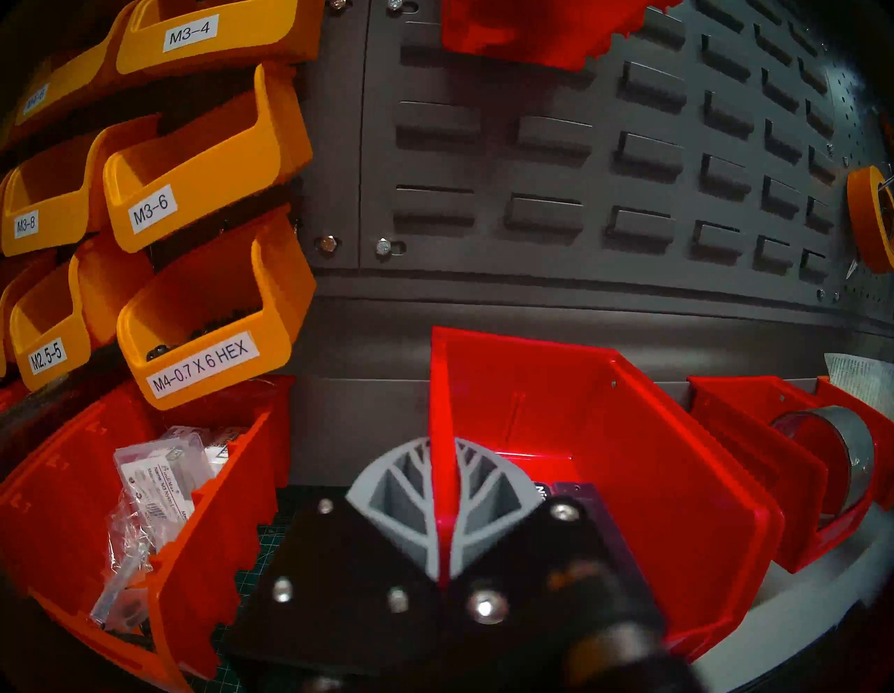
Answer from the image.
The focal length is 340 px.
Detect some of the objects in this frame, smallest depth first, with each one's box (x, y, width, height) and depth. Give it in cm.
1. yellow plastic bin: [103, 63, 209, 189], 11.7 cm
2. white paper: [128, 184, 50, 50], 12.1 cm
3. white paper: [146, 331, 113, 68], 14.1 cm
4. clear plastic bag: [114, 432, 100, 118], 14.2 cm
5. yellow plastic bin: [117, 206, 199, 204], 20.2 cm

